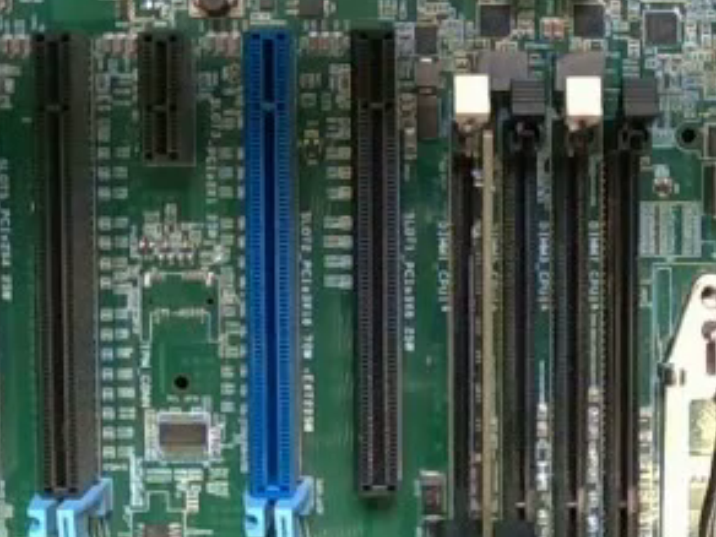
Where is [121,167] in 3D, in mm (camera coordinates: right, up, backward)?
(-47, 20, -196)

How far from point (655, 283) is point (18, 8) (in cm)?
13.9

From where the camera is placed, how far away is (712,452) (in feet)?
0.64

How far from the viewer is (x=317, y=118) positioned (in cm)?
19.3

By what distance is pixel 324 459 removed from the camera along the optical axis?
20.0 centimetres

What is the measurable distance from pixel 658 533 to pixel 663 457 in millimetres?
16

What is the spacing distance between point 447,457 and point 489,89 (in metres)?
0.07

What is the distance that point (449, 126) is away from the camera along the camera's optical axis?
0.19 metres

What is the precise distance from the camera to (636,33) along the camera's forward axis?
0.19 m

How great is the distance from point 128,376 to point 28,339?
0.02 m

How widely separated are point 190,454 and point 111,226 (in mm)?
49

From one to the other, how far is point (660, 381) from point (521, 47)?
0.07m

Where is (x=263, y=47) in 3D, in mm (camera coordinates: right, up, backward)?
(-18, 43, -185)

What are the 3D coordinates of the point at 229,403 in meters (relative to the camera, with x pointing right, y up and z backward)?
(-0.026, -0.027, -0.199)

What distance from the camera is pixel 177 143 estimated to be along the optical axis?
191 millimetres

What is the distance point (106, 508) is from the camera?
201 millimetres

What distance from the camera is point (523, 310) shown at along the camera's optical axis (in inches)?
7.62

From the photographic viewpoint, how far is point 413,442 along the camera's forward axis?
0.20m
